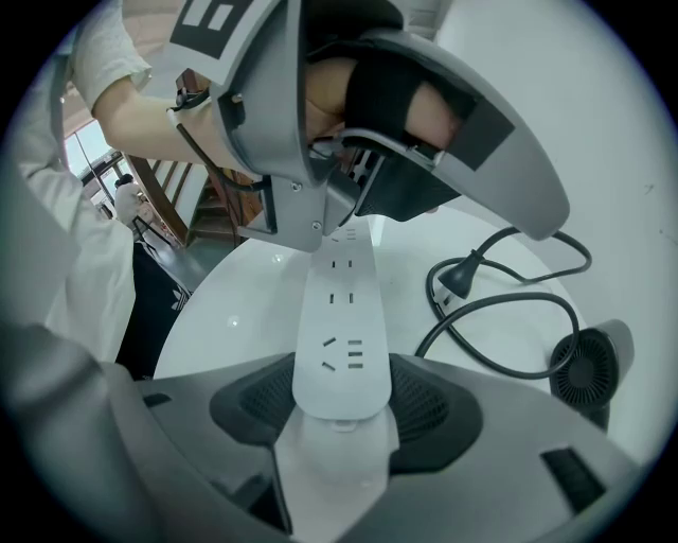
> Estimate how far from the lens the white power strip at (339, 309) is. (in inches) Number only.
4.4
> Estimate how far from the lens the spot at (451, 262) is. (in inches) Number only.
6.0
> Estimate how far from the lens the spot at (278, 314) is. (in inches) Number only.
5.3
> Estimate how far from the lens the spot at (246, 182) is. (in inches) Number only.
29.1
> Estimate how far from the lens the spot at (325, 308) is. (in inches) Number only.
4.4
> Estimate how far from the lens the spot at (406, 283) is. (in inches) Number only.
5.7
